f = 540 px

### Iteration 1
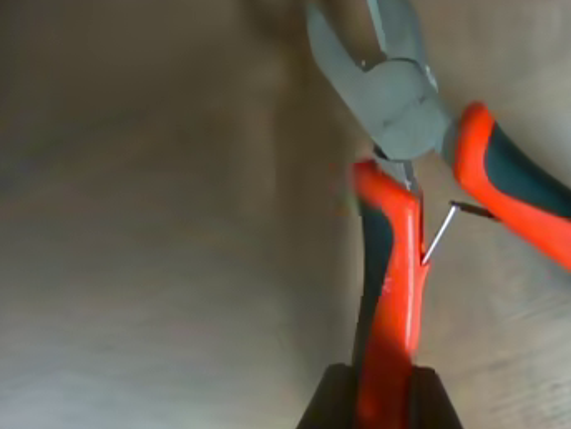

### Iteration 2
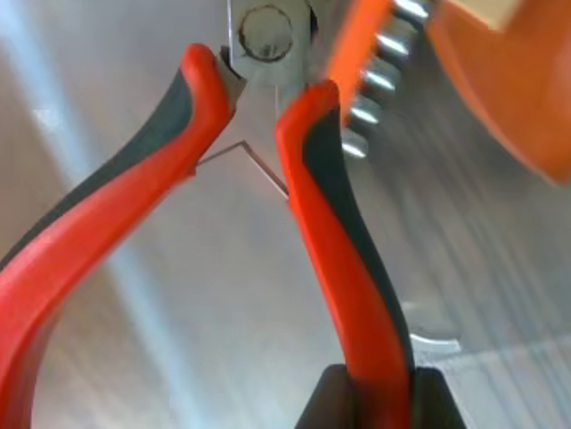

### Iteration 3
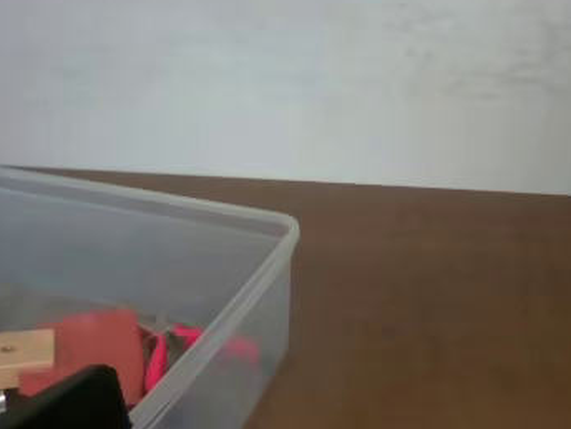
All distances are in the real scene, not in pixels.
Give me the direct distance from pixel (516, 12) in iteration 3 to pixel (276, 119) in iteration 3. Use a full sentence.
A string stretched from pixel (516, 12) in iteration 3 to pixel (276, 119) in iteration 3 would measure 28.3 centimetres.
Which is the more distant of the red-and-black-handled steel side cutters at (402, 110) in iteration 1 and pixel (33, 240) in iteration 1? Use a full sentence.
Of the pair the red-and-black-handled steel side cutters at (402, 110) in iteration 1 and pixel (33, 240) in iteration 1, the one farther out is pixel (33, 240) in iteration 1.
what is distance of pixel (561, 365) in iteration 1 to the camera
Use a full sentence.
The camera sees pixel (561, 365) in iteration 1 at a depth of 11.2 centimetres.
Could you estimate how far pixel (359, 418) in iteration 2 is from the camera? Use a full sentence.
Measured from the camera, pixel (359, 418) in iteration 2 is 8.3 centimetres away.
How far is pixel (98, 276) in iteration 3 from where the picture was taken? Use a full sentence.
In camera coordinates, pixel (98, 276) in iteration 3 has a depth of 43.8 centimetres.
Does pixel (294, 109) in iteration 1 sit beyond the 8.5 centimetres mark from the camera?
yes
